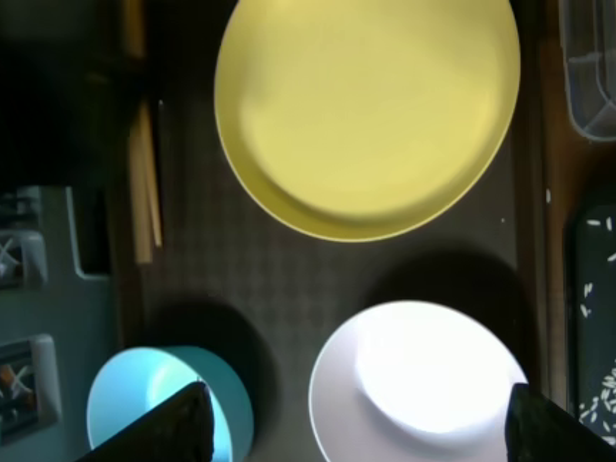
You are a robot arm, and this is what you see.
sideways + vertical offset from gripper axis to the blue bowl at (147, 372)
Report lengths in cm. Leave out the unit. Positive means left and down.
15.2, 14.7
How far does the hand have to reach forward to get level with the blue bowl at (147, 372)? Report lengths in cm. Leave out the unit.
19.7
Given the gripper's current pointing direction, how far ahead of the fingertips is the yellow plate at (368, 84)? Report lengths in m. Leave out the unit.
0.227
